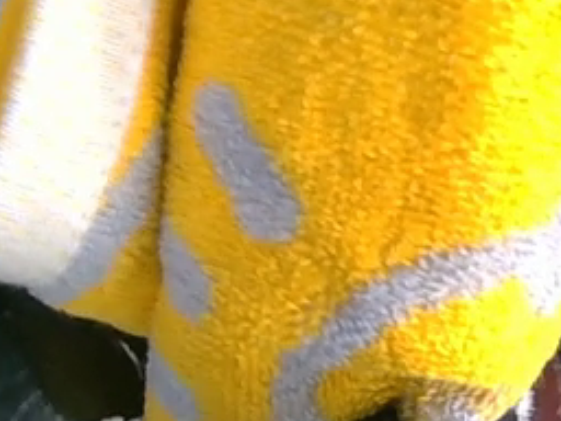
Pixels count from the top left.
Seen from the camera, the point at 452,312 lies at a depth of 0.108 meters.
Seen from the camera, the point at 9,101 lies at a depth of 0.112 meters.
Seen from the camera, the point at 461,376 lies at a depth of 0.112 meters.
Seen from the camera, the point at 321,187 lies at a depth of 0.107 meters.
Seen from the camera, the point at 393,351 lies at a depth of 0.111 meters.
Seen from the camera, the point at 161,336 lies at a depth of 0.130 meters.
